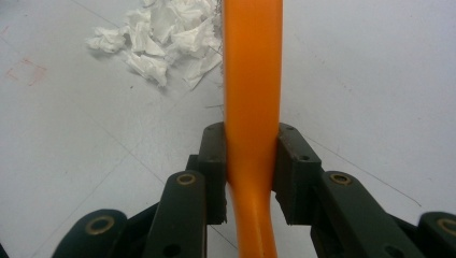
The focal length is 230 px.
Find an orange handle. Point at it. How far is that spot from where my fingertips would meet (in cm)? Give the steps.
Where the fingertips would meet: pixel (245, 146), depth ≈ 11.2 cm
Orange handle: pixel (252, 16), depth ≈ 8.3 cm
Ahead = object depth − fingertip depth = 8.3 − 11.2 = -2.9 cm
Right of the fingertips ≈ 0.0 cm
Down from the fingertips ≈ -4.9 cm
Straight-line distance = √(ahead² + right² + down²) = √((-2.9)² + 0.0² + (-4.9)²) = 5.7 cm
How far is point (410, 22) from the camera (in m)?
0.21
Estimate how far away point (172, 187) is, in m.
0.07
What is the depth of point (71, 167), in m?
0.19
